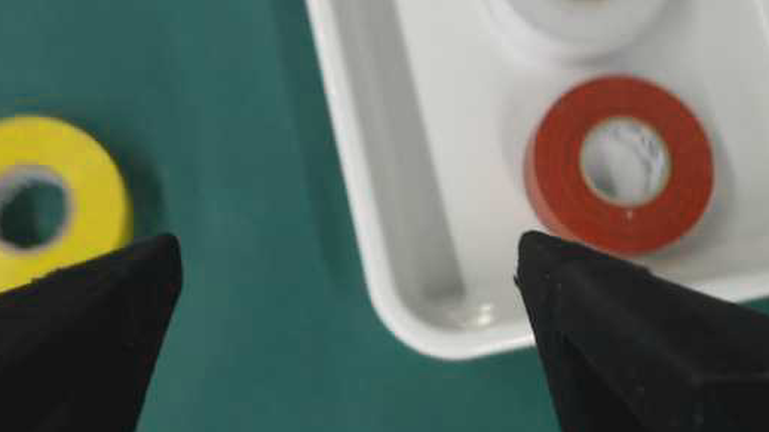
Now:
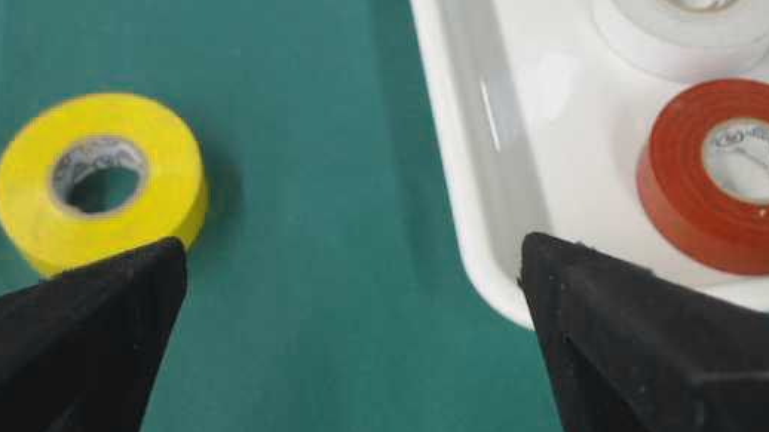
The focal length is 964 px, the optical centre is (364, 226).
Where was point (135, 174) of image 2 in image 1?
[59, 190]
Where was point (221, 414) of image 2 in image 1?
[164, 419]
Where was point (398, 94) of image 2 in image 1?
[303, 88]
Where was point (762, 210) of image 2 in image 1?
[629, 212]
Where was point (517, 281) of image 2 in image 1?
[414, 311]
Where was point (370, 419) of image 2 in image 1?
[292, 414]
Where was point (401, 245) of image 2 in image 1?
[312, 248]
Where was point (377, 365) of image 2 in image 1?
[296, 365]
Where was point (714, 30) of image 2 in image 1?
[598, 21]
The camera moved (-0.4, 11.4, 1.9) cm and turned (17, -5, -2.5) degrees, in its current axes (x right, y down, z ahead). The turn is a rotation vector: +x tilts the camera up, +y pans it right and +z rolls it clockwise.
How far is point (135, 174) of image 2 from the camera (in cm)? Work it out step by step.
Match in image 1: (59, 190)
Lens distortion: small
With the camera's turn undone = (59, 190) rotated by (-17, 5, 2.5) degrees = (137, 467)
Shift in y = 467 - 174 = 293 px
Pixels from centre = 467 - 226 = 241 px
Depth = (focal length * move down - pixels from centre * move ahead) / shift = (964 * 11.4 - 241 * 1.9) / 293 = (10989.6 - 457.9) / 293 = 10531.7 / 293 = 35.9 cm
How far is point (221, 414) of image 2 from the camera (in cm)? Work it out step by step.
Match in image 1: (164, 419)
Lens distortion: small
With the camera's turn undone = (164, 419) rotated by (-17, 5, 2.5) degrees = (218, 731)
Shift in y = 731 - 414 = 317 px
Pixels from centre = 731 - 226 = 505 px
Depth = (focal length * move down - pixels from centre * move ahead) / shift = (964 * 11.4 - 505 * 1.9) / 317 = (10989.6 - 959.5) / 317 = 10030.1 / 317 = 31.6 cm
